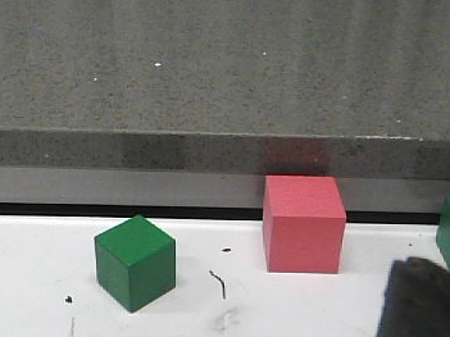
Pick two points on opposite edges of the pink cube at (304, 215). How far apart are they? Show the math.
Real size ~ 8.2 cm
Edges: (304, 176), (304, 272)
Apparent size = 272 - 176 = 96 px
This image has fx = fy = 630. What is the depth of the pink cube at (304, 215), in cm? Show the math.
Depth = focal length * real size / apparent size = 630 * 8.2 / 96 = 53.8 cm
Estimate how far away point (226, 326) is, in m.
0.48
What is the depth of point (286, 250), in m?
0.52
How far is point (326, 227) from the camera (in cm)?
50.6
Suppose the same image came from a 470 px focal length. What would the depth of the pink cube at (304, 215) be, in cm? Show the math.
Depth = focal length * real size / apparent size = 470 * 8.2 / 96 = 40.1 cm
